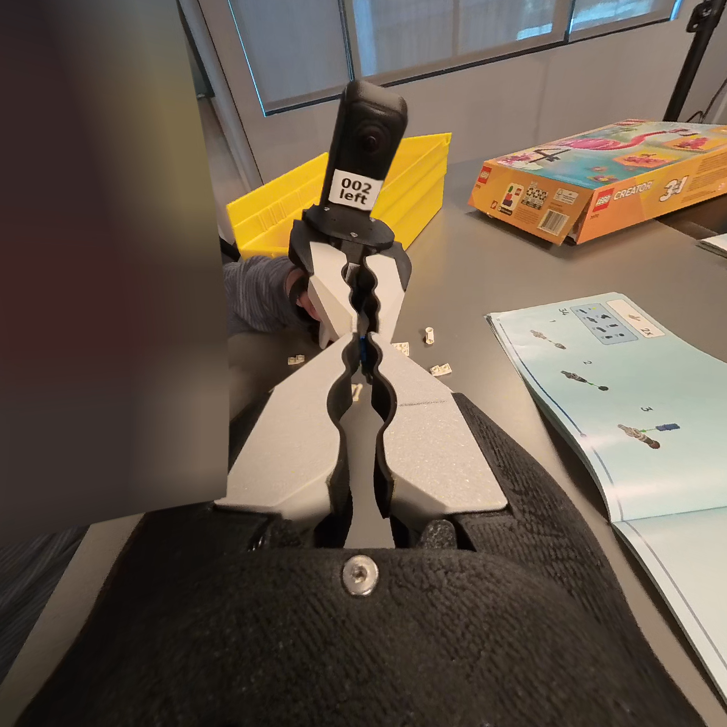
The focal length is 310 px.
1. am i right that the spot at x=26, y=588 is further from camera than the spot at x=388, y=426
Yes.
2. am i right that the spot at x=270, y=47 is further from camera than the spot at x=439, y=616
Yes.
3. am i right that the spot at x=498, y=322 is further from camera than the spot at x=436, y=61
No.
4. the depth at the spot at x=130, y=617, in centimeters? Leave out the unit.
4.9
